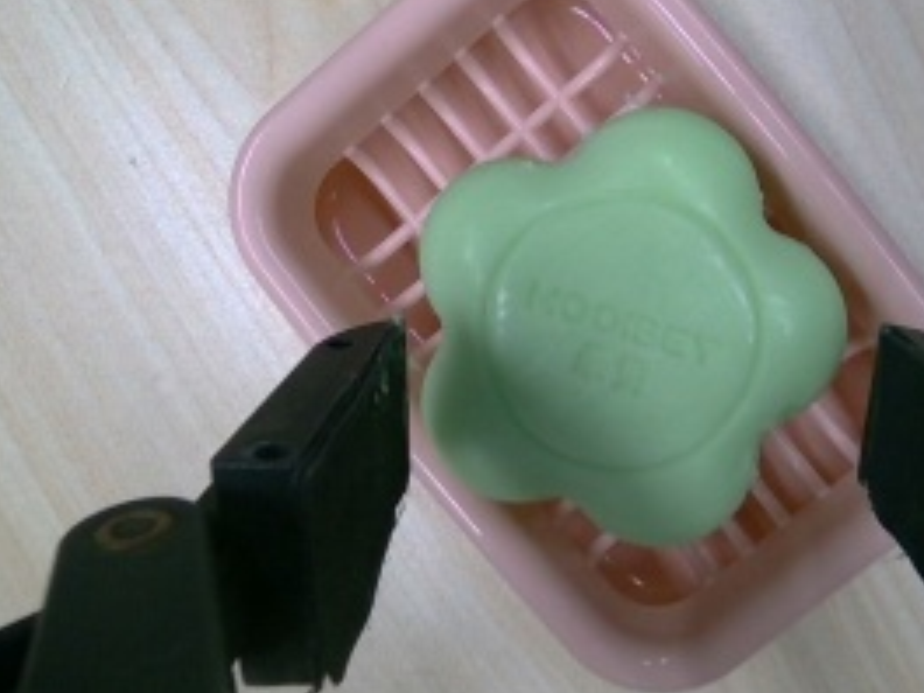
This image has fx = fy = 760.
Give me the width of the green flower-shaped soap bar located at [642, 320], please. 5.8 centimeters
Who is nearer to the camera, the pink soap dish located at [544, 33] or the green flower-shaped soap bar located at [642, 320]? the green flower-shaped soap bar
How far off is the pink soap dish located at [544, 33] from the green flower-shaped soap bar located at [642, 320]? 6.9 centimeters
